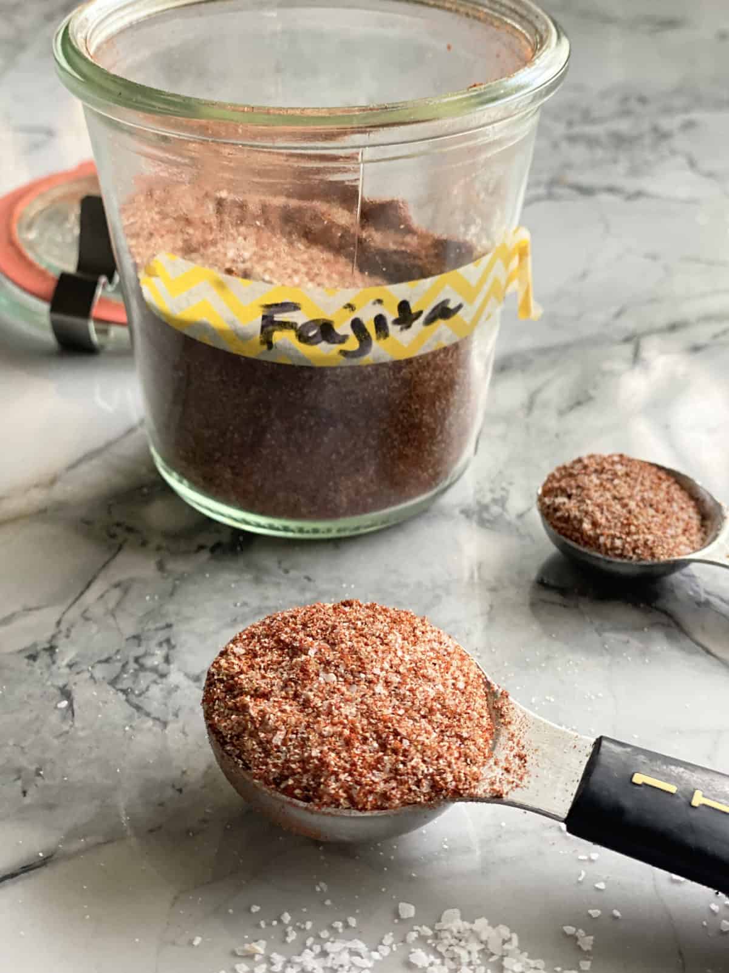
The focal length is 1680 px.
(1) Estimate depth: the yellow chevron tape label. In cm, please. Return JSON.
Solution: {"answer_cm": 30.5}
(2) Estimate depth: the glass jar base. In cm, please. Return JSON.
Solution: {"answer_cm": 33.6}
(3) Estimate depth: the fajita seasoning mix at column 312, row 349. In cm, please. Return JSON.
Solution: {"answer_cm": 30.9}
